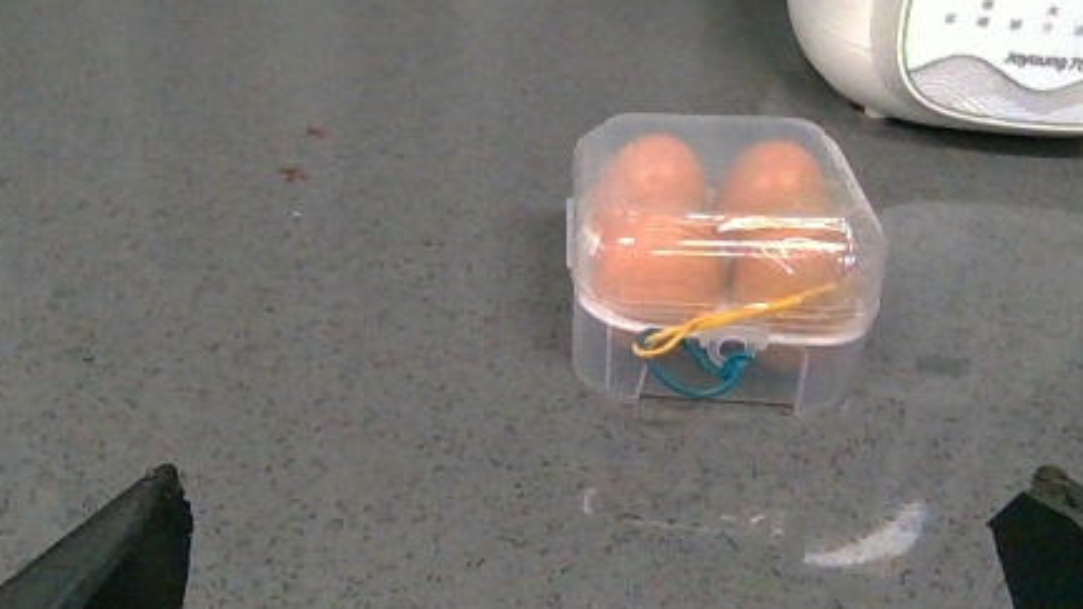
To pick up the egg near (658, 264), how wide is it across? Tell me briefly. Roughly 1.6 inches.
